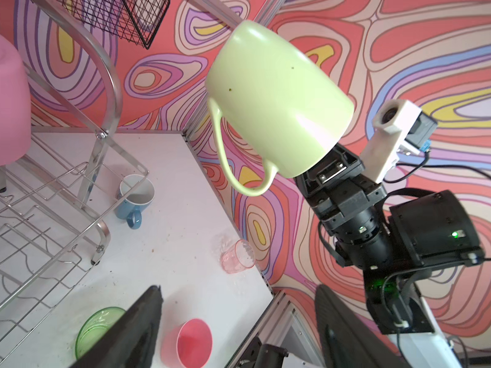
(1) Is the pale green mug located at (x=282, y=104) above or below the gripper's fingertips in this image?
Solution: Above.
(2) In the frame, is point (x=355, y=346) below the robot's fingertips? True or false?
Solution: True.
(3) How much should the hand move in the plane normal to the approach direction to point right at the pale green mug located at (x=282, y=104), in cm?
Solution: right by 3.3, up by 6.8
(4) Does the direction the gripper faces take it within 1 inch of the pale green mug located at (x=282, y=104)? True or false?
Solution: False.
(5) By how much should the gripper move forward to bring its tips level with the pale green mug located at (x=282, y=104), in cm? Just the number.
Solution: 9.1
